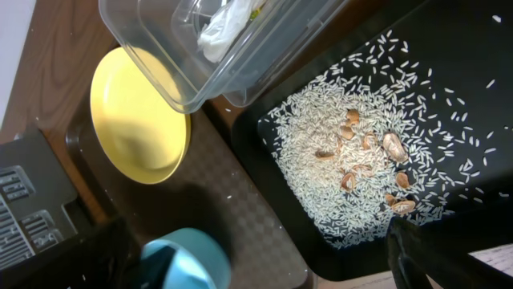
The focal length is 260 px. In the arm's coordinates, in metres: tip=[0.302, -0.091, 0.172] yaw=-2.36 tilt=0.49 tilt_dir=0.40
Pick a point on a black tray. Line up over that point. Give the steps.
Black tray: at (444, 27)
Going straight down, the gripper lands at: (337, 138)
Offset right in the image ≈ 0.072 m
Offset up in the image ≈ 0.095 m
Image right, in the arm's axes = (cos(yaw), sin(yaw)) = (cos(-2.36), sin(-2.36)) = (-0.710, -0.704)
Image up, in the arm's axes = (-sin(yaw), cos(yaw)) = (0.704, -0.710)
Move = offset right × image right + offset up × image up = 0.072 × (-0.710, -0.704) + 0.095 × (0.704, -0.710) = (0.016, -0.118) m
New position = tip + move = (0.302, -0.091) + (0.016, -0.118) = (0.318, -0.209) m
Length of the move = √(0.016² + (-0.118)²) = 0.119 m
Already lined up (within 0.02 m)? 0.119 ≥ 0.02, so no
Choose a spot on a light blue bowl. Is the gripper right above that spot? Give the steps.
Light blue bowl: at (186, 270)
Going straight down, the gripper lands at: (337, 138)
Offset right in the image ≈ -0.175 m
Offset up in the image ≈ -0.197 m
Image right, in the arm's axes = (cos(yaw), sin(yaw)) = (cos(-2.36), sin(-2.36)) = (-0.710, -0.704)
Image up, in the arm's axes = (-sin(yaw), cos(yaw)) = (0.704, -0.710)
Move = offset right × image right + offset up × image up = -0.175 × (-0.710, -0.704) + (-0.197) × (0.704, -0.710) = (-0.014, 0.263) m
New position = tip + move = (0.302, -0.091) + (-0.014, 0.263) = (0.288, 0.172) m
Length of the move = √((-0.014)² + 0.263²) = 0.263 m
Lined up (within 0.02 m)? 0.263 ≥ 0.02, so no
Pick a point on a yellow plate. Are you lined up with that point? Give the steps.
Yellow plate: at (143, 131)
Going straight down, the gripper lands at: (337, 138)
Offset right in the image ≈ -0.268 m
Offset up in the image ≈ -0.020 m (measured in the arm's xy plane; from this camera angle, the point appears above the landing spot)
Image right, in the arm's axes = (cos(yaw), sin(yaw)) = (cos(-2.36), sin(-2.36)) = (-0.710, -0.704)
Image up, in the arm's axes = (-sin(yaw), cos(yaw)) = (0.704, -0.710)
Move = offset right × image right + offset up × image up = -0.268 × (-0.710, -0.704) + (-0.020) × (0.704, -0.710) = (0.176, 0.203) m
New position = tip + move = (0.302, -0.091) + (0.176, 0.203) = (0.478, 0.112) m
Length of the move = √(0.176² + 0.203²) = 0.269 m
Lined up (within 0.02 m)? 0.269 ≥ 0.02, so no
